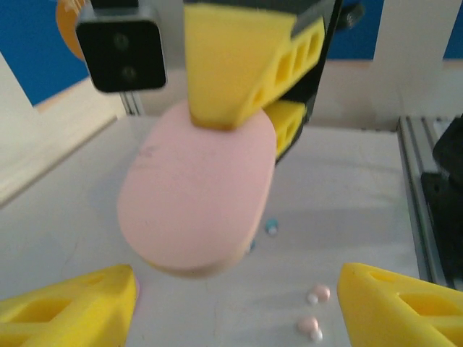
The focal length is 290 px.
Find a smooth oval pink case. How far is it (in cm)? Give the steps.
Position in the image: (197, 186)
Opposite edges: (170, 272), (213, 130)
Span in pixels = √((213 − 170)² + (272 − 130)²) = 148 px
True span ≈ 4.0 cm
Distance from the camera = focal length × true span ÷ span in pixels = 290 × 4.0 ÷ 148 = 7.8 cm
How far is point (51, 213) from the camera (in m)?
0.514
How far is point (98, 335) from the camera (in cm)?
6.6
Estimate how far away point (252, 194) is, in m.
0.071
